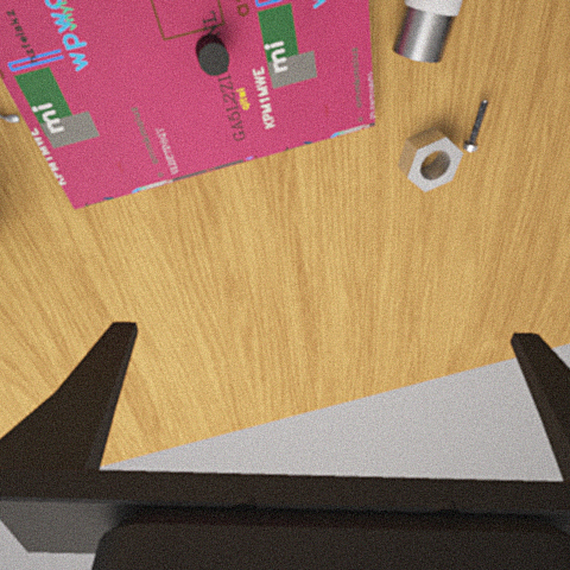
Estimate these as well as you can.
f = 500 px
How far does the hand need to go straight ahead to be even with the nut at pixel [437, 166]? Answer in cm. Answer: That'd be 26.3 centimeters.
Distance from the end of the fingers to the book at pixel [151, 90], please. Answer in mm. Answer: My estimate: 231 millimeters.
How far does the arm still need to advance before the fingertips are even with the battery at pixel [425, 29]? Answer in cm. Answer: The battery at pixel [425, 29] is 23.4 centimeters ahead.
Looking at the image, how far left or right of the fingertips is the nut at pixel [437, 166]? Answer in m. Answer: 0.106 meters to the right, approximately.
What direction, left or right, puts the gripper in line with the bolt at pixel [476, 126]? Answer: Should be right.
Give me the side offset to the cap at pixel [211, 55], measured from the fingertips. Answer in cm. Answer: From here, 5.3 centimeters to the left.
